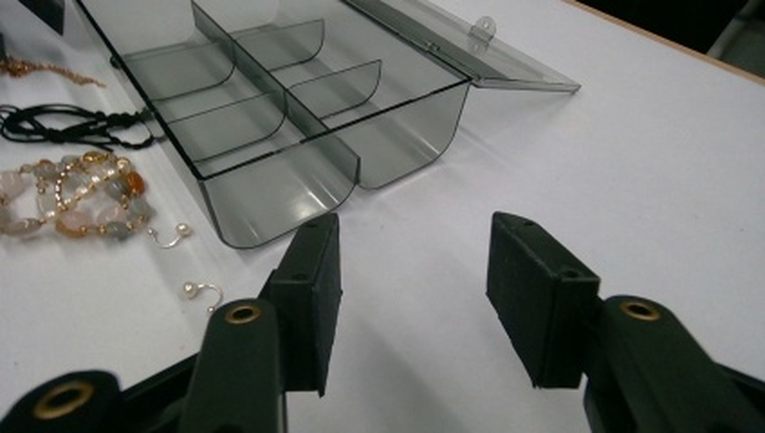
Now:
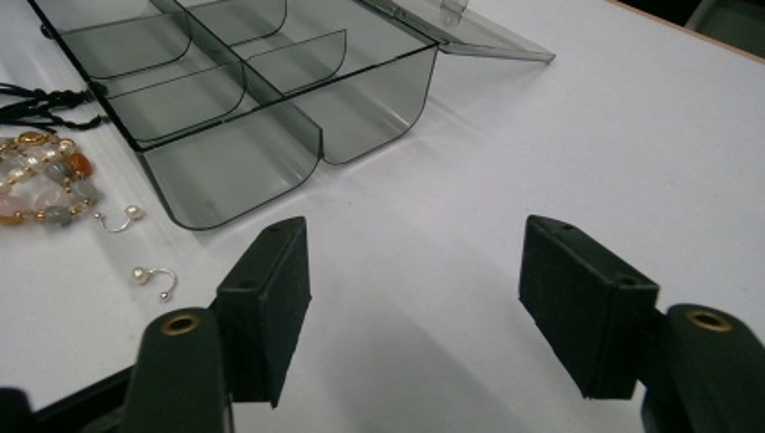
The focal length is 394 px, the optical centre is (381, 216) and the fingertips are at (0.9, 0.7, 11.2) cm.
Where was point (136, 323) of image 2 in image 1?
[186, 335]
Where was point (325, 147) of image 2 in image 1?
[361, 174]
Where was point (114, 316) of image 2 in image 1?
[167, 327]
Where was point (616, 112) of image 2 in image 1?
[639, 143]
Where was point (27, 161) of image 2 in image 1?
[91, 179]
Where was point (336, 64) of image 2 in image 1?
[370, 90]
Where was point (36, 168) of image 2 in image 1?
[98, 186]
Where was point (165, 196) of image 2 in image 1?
[218, 219]
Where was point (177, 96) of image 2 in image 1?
[224, 121]
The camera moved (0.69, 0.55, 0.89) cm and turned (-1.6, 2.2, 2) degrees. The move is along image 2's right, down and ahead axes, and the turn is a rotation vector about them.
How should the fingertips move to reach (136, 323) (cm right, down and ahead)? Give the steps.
In image 1: (186, 335)
Lens distortion: small
Without the rotation = (186, 335) rotated by (1.6, -2.2, -2) degrees = (173, 332)
Parallax in x = 173 − 136 = 37 px
Pixels from centre = 173 − 381 = -208 px
Depth = (focal length × move right − pixels from centre × move ahead) ÷ parallax = (394 × 0.69 − (-208) × 0.89) ÷ 37 = (271.86 − (-185.12)) ÷ 37 = 456.98 ÷ 37 = 12.4 cm
Right of the camera = (x − centre x) × depth ÷ focal length = (136 − 381) × 12.4 ÷ 394 = -7.7 cm
Down from the camera = (y − centre y) × depth ÷ focal length = (323 − 216) × 12.4 ÷ 394 = 3.4 cm
Offset = (right, down, depth) − fingertips = (-7.7, 3.4, 12.4) − (0.9, 0.7, 11.2) = (-8.6, 2.7, 1.2) cm
Between the fingers? no
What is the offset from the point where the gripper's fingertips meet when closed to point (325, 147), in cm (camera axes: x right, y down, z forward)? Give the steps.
In image 1: (361, 174)
Lens distortion: small
Without the rotation = (361, 174) rotated by (1.6, -2.2, -2) degrees = (344, 164)
Parallax in x = 344 − 325 = 19 px
Pixels from centre = 344 − 381 = -37 px
Depth = (focal length × move right − pixels from centre × move ahead) ÷ parallax = (394 × 0.69 − (-37) × 0.89) ÷ 19 = (271.86 − (-32.93)) ÷ 19 = 304.79 ÷ 19 = 16.0 cm
Right of the camera = (x − centre x) × depth ÷ focal length = (325 − 381) × 16.0 ÷ 394 = -2.3 cm
Down from the camera = (y − centre y) × depth ÷ focal length = (147 − 216) × 16.0 ÷ 394 = -2.8 cm
Offset = (right, down, depth) − fingertips = (-2.3, -2.8, 16.0) − (0.9, 0.7, 11.2) = (-3.2, -3.5, 4.8) cm
Between the fingers? no
